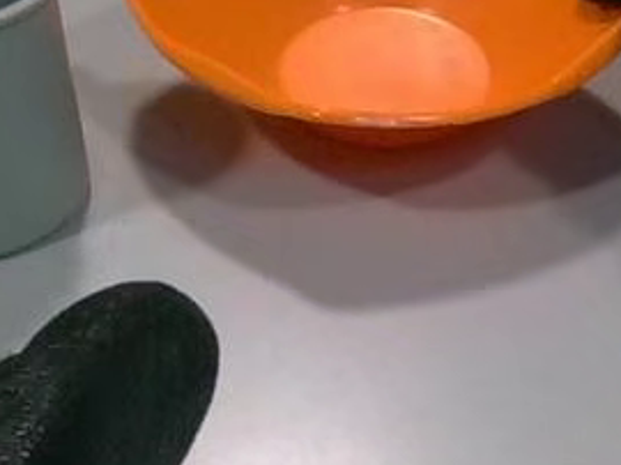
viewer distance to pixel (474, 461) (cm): 24.2
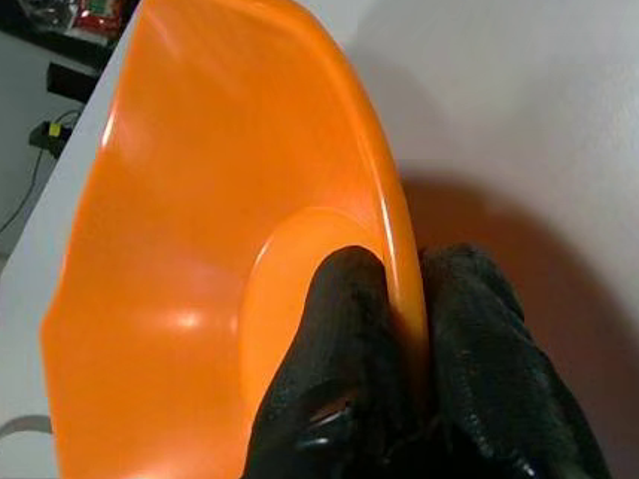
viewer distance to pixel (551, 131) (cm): 13.0
